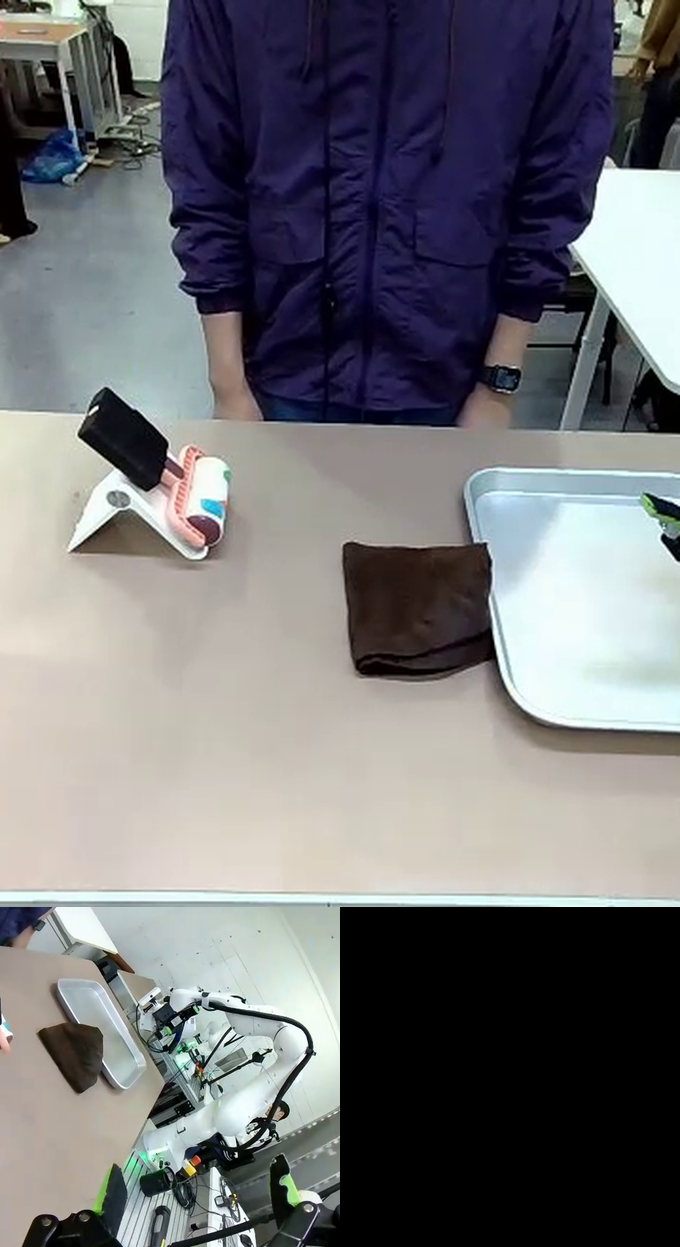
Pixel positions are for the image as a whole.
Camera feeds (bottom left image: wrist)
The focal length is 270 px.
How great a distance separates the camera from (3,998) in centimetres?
44.8

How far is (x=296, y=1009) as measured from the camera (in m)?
3.37

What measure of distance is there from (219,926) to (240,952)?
0.47 metres

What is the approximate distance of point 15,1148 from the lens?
1.124ft

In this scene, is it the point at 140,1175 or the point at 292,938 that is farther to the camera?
the point at 292,938

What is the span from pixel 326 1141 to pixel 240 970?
276.3 centimetres

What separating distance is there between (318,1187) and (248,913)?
3.76m

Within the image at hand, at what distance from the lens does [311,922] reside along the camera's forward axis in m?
2.33

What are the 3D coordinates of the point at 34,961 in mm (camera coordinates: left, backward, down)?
(366, -605, -313)

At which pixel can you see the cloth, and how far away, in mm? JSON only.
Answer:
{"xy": [76, 1052], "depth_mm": 589}

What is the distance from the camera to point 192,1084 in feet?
7.04

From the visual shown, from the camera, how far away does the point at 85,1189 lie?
17.11 inches

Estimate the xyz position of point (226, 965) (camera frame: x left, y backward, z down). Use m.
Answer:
(-0.779, -3.427, -1.554)

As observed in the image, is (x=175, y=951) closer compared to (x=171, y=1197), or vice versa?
(x=171, y=1197)

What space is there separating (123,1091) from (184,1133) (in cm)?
30.8

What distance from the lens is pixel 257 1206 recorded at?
294.4cm

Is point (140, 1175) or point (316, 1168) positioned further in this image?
point (316, 1168)

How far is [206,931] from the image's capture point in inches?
130.40
